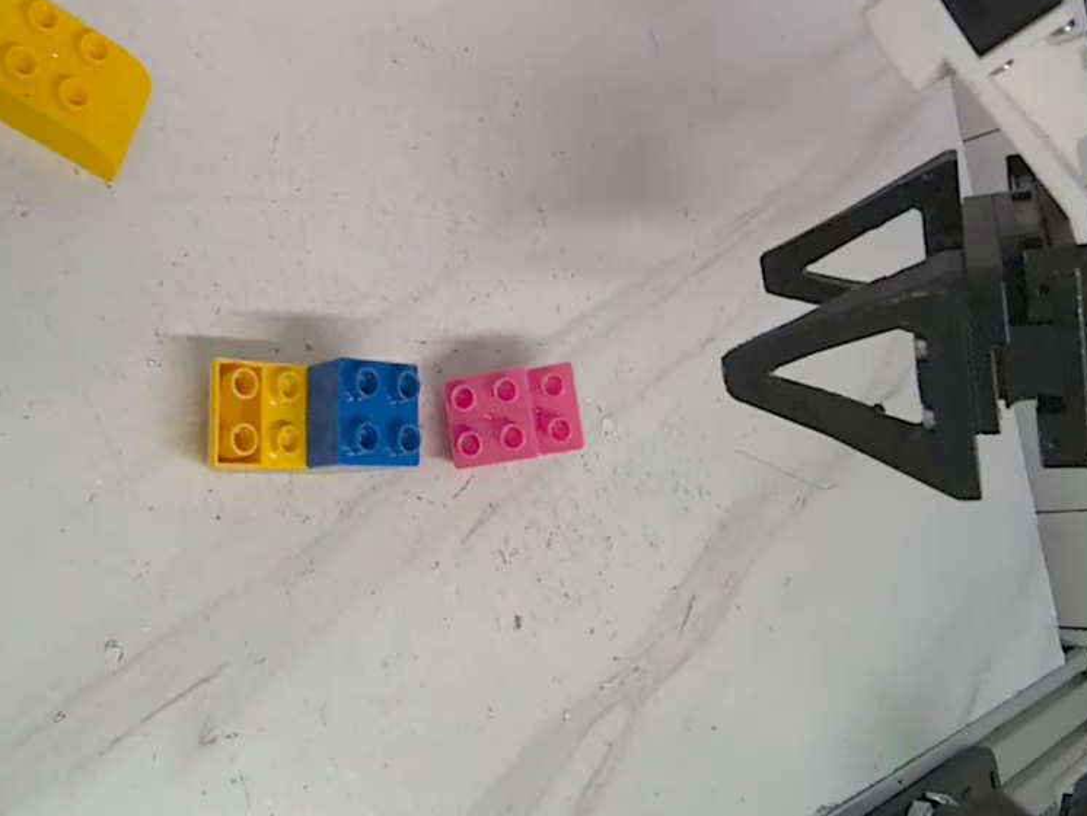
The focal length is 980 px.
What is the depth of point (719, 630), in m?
0.465
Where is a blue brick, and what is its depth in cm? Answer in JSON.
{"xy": [360, 398], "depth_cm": 30.9}
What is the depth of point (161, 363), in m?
0.311
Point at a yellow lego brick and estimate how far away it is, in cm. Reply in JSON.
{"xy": [10, 51], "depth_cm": 27.8}
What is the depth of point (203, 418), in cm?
31.6
